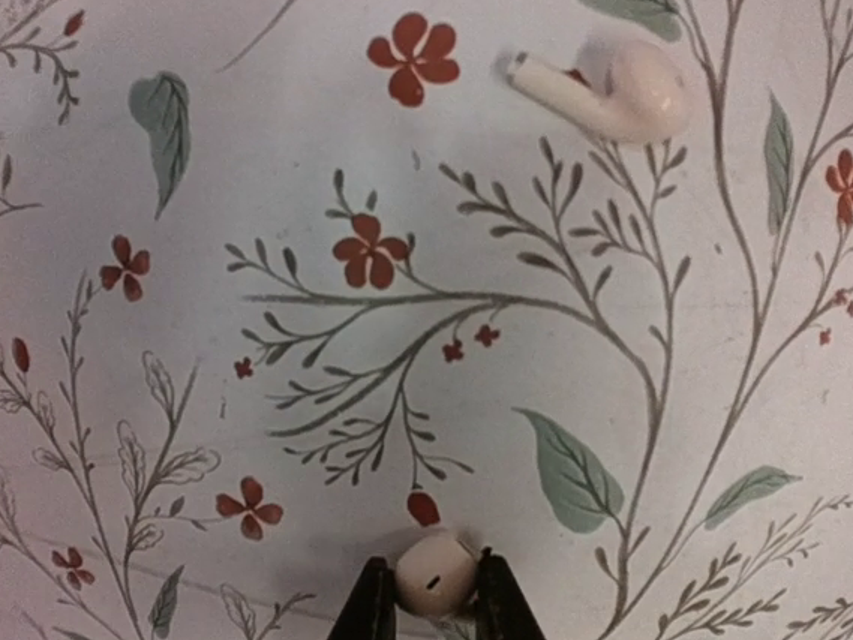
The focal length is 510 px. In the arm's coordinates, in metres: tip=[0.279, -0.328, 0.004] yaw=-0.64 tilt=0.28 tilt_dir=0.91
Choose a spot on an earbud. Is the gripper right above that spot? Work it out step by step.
Earbud: pixel (642, 108)
Going straight down, the gripper lands at: (434, 565)
Error right in the picture ≈ 0.034 m
Error up in the picture ≈ 0.087 m
Picture right, in the arm's axes = (cos(yaw), sin(yaw)) = (cos(-0.64), sin(-0.64)) = (0.802, -0.597)
Picture up, in the arm's axes = (-sin(yaw), cos(yaw)) = (0.597, 0.802)
Move = error right × picture right + error up × picture up = 0.034 × (0.802, -0.597) + 0.087 × (0.597, 0.802) = (0.079, 0.049) m
New position = tip + move = (0.279, -0.328) + (0.079, 0.049) = (0.358, -0.279) m
Distance to move = √(0.079² + 0.049²) = 0.093 m
Lined up (within 0.02 m)? 0.093 ≥ 0.02, so no
